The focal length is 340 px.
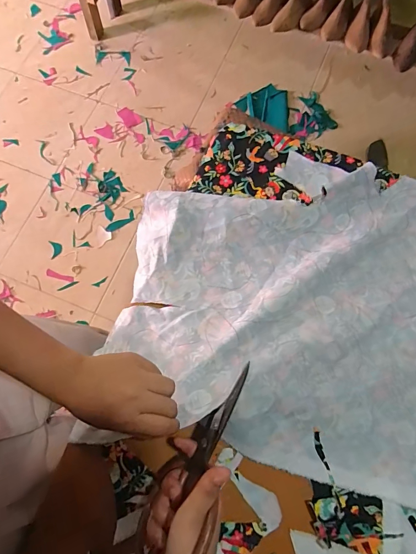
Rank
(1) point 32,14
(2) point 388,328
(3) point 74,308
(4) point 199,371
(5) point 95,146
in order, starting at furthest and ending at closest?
1. (1) point 32,14
2. (5) point 95,146
3. (3) point 74,308
4. (2) point 388,328
5. (4) point 199,371

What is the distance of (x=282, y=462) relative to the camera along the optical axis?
0.402 meters

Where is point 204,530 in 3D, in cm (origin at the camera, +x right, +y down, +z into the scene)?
(-0.3, 19.9, 27.0)

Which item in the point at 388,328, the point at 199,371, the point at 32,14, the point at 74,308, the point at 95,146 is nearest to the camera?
the point at 199,371

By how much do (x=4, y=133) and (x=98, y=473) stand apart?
1413 mm

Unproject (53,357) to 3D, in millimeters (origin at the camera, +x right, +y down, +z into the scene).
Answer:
(-145, 76, 320)

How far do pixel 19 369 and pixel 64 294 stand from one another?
931 millimetres

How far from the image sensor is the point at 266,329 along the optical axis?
420 millimetres

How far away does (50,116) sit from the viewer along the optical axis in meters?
1.368

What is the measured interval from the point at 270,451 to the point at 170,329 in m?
0.186

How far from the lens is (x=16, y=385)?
0.427m

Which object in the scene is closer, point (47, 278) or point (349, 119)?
point (47, 278)

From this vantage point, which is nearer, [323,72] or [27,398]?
[27,398]

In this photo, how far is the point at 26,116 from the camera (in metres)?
1.371

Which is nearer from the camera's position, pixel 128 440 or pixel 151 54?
pixel 128 440

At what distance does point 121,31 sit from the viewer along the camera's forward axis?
148.0cm

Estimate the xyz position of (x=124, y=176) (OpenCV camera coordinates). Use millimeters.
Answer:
(-317, -383, 1292)

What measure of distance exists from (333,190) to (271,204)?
0.271ft

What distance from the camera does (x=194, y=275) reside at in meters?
0.457

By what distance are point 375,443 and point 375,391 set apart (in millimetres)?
61

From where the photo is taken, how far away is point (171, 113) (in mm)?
1371

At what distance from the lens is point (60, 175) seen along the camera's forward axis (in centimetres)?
129.3

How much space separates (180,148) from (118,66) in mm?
482
